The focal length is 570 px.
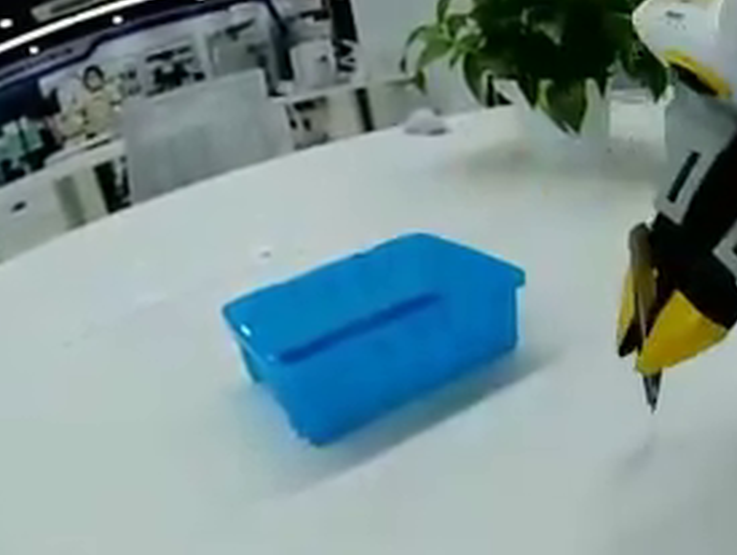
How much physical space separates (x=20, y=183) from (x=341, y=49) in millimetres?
2253

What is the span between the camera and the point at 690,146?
9.04 inches

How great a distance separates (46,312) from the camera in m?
0.622

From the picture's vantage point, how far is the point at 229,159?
1.650m

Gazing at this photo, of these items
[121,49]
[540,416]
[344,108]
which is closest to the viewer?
[540,416]

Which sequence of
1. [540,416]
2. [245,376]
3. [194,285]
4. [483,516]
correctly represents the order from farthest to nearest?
[194,285]
[245,376]
[540,416]
[483,516]

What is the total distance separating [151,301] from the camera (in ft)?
1.875

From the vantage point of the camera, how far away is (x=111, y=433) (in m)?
0.358

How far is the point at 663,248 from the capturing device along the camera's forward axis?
0.774 ft

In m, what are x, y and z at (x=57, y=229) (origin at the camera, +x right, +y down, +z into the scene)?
(-1.425, -0.274, 2.344)

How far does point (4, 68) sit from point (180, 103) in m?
4.100

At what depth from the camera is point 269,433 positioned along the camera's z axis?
1.086 feet

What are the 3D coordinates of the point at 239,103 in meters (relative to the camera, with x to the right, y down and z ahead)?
(-0.382, -0.544, 1.651)

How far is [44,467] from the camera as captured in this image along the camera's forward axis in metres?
0.333

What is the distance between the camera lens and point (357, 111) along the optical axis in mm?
3826

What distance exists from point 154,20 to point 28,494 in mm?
5147

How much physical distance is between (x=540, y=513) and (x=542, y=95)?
0.601 metres

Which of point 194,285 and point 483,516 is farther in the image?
point 194,285

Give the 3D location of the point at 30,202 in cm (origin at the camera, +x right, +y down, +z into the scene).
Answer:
(-153.0, -40.5, 226.3)

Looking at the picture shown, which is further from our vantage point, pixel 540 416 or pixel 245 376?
pixel 245 376

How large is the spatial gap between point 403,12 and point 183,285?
123.26 inches

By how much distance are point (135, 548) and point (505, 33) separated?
2.359 feet

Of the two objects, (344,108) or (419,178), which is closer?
(419,178)
